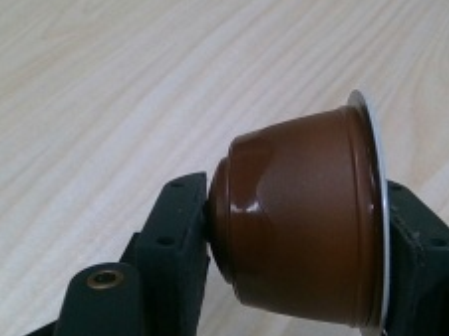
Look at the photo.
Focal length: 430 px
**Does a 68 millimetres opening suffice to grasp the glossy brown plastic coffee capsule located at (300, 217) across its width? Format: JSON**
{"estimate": true}

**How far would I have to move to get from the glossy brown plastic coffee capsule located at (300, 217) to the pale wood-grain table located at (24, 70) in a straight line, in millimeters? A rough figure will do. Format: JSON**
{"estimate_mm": 186}

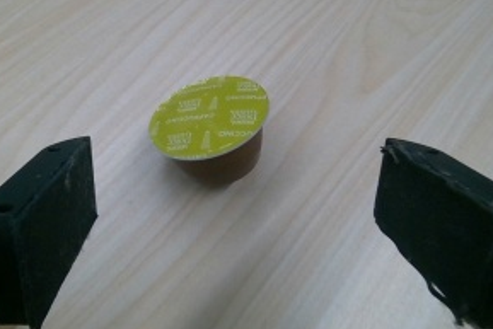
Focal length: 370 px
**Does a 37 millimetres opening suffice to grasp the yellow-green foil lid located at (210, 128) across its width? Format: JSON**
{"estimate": false}

